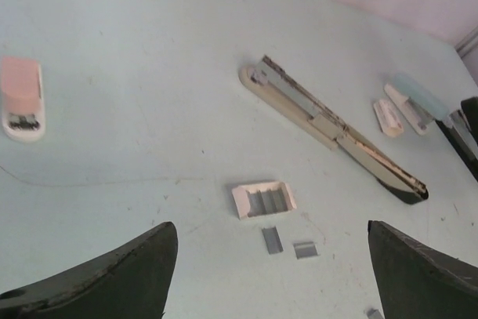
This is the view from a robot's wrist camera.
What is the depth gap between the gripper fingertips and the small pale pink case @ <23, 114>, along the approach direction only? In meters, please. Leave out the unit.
0.116
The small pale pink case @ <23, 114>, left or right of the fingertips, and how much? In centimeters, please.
left: 18.2
